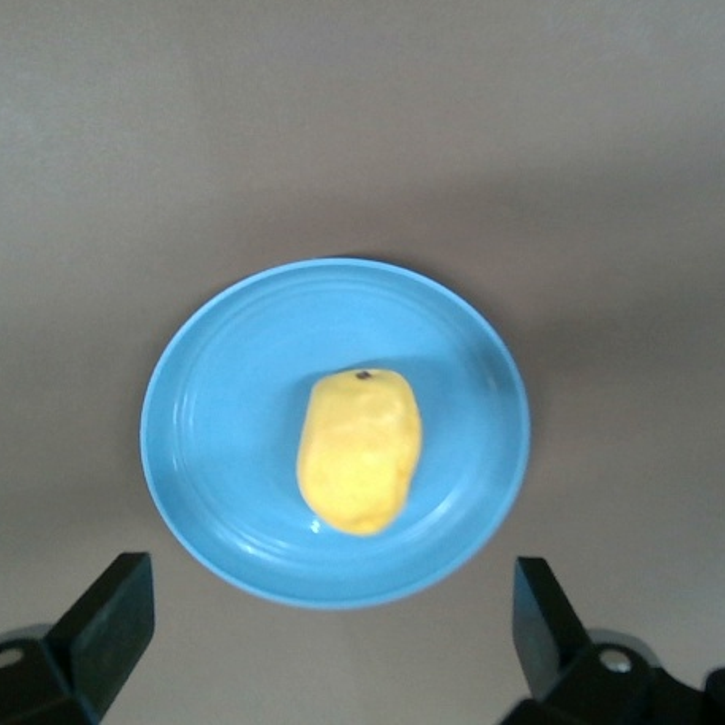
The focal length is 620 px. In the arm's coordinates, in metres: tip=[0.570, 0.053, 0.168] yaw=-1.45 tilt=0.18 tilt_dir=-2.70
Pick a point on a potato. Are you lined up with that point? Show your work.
Potato: at (362, 451)
Where the gripper would land: (338, 396)
Error right in the image ≈ 0.010 m
Error up in the image ≈ -0.025 m
Image right, in the arm's axes = (cos(yaw), sin(yaw)) = (cos(-1.45), sin(-1.45)) = (0.121, -0.993)
Image up, in the arm's axes = (-sin(yaw), cos(yaw)) = (0.993, 0.121)
Move = error right × image right + error up × image up = 0.010 × (0.121, -0.993) + (-0.025) × (0.993, 0.121) = (-0.024, -0.013) m
Target = tip + move = (0.570, 0.053) + (-0.024, -0.013) = (0.546, 0.040) m
Length of the move = √((-0.024)² + (-0.013)²) = 0.027 m
Lined up (within 0.02 m)? 0.027 ≥ 0.02, so no
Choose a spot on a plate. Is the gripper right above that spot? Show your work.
Plate: at (210, 424)
Where the gripper would land: (338, 396)
Error right in the image ≈ -0.068 m
Error up in the image ≈ -0.026 m
Image right, in the arm's axes = (cos(yaw), sin(yaw)) = (cos(-1.45), sin(-1.45)) = (0.121, -0.993)
Image up, in the arm's axes = (-sin(yaw), cos(yaw)) = (0.993, 0.121)
Move = error right × image right + error up × image up = -0.068 × (0.121, -0.993) + (-0.026) × (0.993, 0.121) = (-0.034, 0.064) m
Target = tip + move = (0.570, 0.053) + (-0.034, 0.064) = (0.536, 0.117) m
Length of the move = √((-0.034)² + 0.064²) = 0.072 m
Lined up (within 0.02 m)? 0.072 ≥ 0.02, so no
